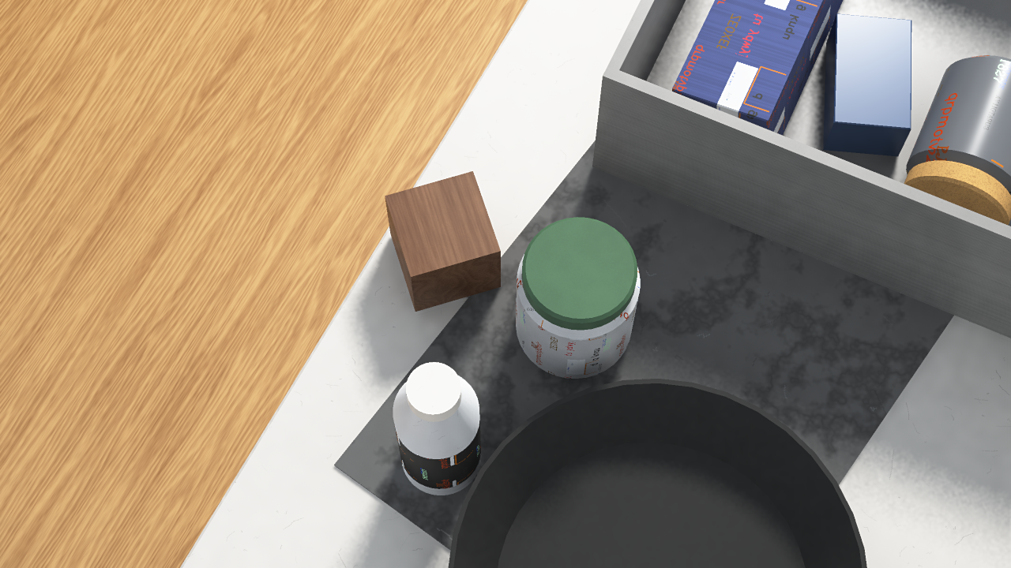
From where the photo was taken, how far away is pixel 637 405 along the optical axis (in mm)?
1002

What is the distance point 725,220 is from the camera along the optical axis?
3.550 ft

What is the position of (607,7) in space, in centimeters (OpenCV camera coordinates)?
(7.1, -19.1, 114.8)

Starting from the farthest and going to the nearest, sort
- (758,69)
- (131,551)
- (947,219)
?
(131,551) → (758,69) → (947,219)

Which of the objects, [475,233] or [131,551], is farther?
[131,551]

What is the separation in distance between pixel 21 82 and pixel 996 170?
4.554 feet

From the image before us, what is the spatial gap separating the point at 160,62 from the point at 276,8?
16.0 centimetres

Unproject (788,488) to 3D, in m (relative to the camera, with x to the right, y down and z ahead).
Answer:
(0.169, 0.123, 0.994)

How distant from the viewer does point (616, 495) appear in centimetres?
100.8

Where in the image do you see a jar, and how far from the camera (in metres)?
[968, 139], 1.021 metres

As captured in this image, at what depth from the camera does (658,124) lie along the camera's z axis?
3.312 ft

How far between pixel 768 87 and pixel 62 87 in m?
1.254

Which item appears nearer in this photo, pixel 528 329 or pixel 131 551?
pixel 528 329

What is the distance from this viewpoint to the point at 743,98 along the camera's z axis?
3.376 ft

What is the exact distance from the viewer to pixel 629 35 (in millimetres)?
998

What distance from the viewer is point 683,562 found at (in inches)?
39.05

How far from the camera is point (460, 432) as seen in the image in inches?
36.42

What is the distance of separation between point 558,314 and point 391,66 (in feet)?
3.814
